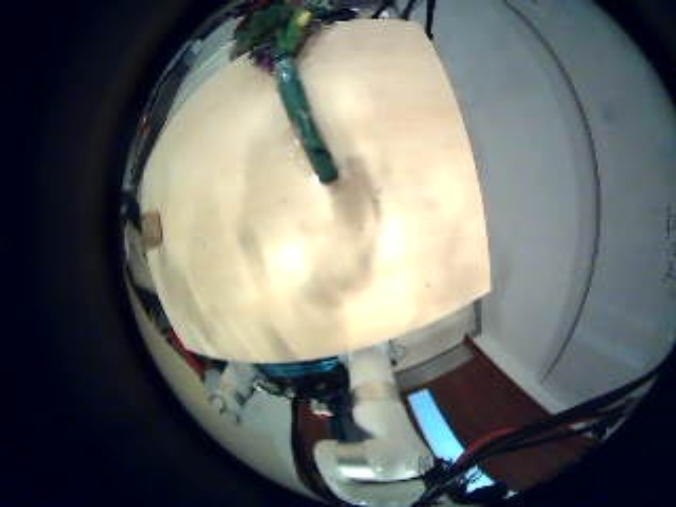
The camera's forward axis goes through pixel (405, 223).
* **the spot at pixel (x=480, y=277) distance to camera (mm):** 349
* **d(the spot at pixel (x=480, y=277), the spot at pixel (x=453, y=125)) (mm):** 351
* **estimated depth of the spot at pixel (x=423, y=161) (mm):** 281
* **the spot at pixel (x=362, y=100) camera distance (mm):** 237
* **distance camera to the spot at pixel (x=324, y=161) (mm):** 208
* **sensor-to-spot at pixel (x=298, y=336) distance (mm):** 236
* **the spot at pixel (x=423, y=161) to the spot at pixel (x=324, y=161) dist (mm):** 171
